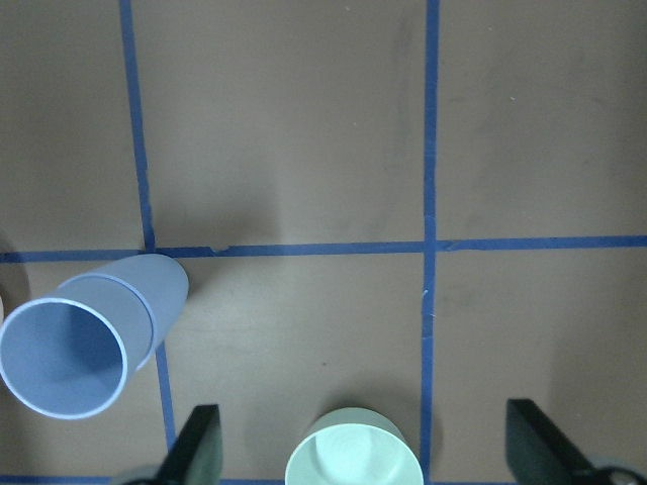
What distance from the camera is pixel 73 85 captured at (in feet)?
1.272

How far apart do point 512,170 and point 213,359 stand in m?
0.309

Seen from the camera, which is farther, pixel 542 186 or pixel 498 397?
pixel 498 397

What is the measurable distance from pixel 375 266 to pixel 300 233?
70 millimetres

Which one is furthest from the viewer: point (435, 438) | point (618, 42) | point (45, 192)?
point (435, 438)

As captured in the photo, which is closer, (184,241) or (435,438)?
(184,241)

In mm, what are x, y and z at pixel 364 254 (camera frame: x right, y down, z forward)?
(33, 10, 403)

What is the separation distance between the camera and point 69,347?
332 millimetres

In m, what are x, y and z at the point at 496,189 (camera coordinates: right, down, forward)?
(0.140, -0.043, 0.384)

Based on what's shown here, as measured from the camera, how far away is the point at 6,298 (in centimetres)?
43.6

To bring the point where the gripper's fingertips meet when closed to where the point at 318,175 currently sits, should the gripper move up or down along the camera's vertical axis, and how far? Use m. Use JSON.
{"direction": "up", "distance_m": 0.114}

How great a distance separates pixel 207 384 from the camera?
44.2 centimetres

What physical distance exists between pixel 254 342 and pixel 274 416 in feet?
0.255

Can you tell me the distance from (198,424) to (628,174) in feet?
1.260

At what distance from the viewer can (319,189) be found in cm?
39.3

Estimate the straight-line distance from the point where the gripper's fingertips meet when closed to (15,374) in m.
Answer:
0.239

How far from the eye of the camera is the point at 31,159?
404mm

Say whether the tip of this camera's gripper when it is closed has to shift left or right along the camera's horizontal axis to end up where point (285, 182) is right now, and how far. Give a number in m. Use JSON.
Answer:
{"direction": "left", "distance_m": 0.045}

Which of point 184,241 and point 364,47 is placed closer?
point 364,47

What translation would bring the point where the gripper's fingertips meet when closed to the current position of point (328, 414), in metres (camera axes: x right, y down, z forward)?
(-0.010, 0.101, 0.272)

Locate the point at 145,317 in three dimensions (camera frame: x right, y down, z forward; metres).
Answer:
(-0.120, 0.050, 0.312)

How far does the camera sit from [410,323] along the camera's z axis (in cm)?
41.5

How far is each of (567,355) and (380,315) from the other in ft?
0.549

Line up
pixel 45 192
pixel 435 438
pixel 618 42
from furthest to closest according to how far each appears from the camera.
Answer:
pixel 435 438 → pixel 45 192 → pixel 618 42

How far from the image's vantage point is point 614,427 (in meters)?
0.425

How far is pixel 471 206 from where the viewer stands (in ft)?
1.274

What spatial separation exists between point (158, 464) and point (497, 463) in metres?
0.329
